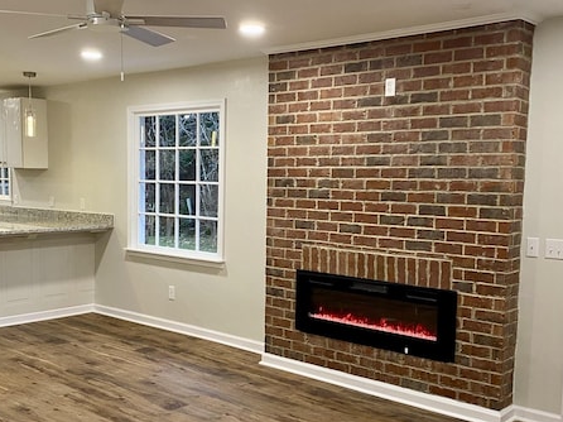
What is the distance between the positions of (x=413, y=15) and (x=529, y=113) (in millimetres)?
909

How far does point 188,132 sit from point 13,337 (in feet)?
7.87

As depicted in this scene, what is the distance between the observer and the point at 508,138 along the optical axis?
3.39 metres

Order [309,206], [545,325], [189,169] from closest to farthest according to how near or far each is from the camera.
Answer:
1. [545,325]
2. [309,206]
3. [189,169]

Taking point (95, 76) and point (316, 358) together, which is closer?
point (316, 358)

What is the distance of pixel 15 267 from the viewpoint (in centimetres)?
543

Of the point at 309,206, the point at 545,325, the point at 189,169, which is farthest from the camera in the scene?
the point at 189,169

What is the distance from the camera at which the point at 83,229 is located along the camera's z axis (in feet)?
18.7

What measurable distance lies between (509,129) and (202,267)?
283 centimetres

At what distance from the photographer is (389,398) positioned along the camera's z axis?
3906 millimetres

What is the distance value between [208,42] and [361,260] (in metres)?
1.90

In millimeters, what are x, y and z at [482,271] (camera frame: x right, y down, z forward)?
(1197, 354, 3530)

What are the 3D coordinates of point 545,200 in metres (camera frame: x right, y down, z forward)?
(1.56, -0.07, 3.50)

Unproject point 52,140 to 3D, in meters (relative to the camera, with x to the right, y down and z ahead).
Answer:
(-2.60, -0.79, 6.36)

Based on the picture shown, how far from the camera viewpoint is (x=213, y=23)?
255 centimetres

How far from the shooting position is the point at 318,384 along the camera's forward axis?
163 inches

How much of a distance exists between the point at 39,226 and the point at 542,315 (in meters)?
4.52

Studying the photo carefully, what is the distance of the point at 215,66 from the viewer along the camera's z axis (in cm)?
492

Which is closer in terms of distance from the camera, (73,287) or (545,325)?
(545,325)

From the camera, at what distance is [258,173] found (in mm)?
4717

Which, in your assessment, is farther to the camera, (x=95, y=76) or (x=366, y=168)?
(x=95, y=76)

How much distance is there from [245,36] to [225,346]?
2599 millimetres

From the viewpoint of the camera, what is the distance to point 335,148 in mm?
4080
